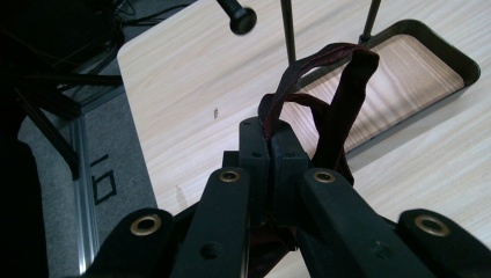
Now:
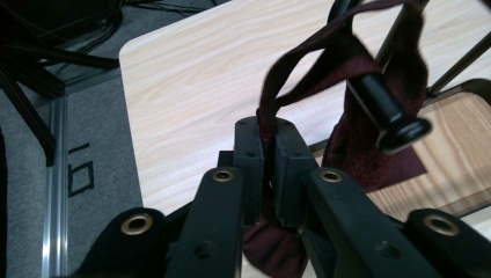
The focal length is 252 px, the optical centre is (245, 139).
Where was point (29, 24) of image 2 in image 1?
[44, 56]
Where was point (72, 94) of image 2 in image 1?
[87, 113]
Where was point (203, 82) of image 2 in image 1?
[186, 66]
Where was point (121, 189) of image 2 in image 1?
[140, 192]
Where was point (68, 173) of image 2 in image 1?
[93, 183]
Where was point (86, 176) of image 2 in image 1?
[108, 184]
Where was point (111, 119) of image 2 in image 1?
[125, 130]
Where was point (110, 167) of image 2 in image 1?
[129, 173]
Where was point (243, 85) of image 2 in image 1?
[219, 62]
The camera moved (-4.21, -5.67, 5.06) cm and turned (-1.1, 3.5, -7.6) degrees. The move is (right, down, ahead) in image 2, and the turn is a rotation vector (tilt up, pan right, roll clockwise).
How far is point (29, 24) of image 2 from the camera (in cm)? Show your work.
Match in image 1: (44, 56)
Lens distortion: small
Without the rotation = (44, 56) rotated by (1.1, -3.5, 7.6) degrees = (30, 18)
Parallax in y = 18 - 24 = -6 px, too small to triangulate
Estimated depth ≈ 108.9 cm
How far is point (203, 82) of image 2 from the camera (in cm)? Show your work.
Match in image 1: (186, 66)
Lens distortion: small
Without the rotation = (186, 66) rotated by (1.1, -3.5, 7.6) degrees = (180, 51)
Parallax in y = 51 - 82 = -31 px
Pixels from centre = 51 - 139 = -88 px
Depth = (focal length · move down - pixels from centre · move ahead) / parallax = (252 · (-5.67) - (-88) · 5.06) / (-31) = (-1428.84 - (-445.28)) / (-31) = -983.56 / (-31) = 31.7 cm
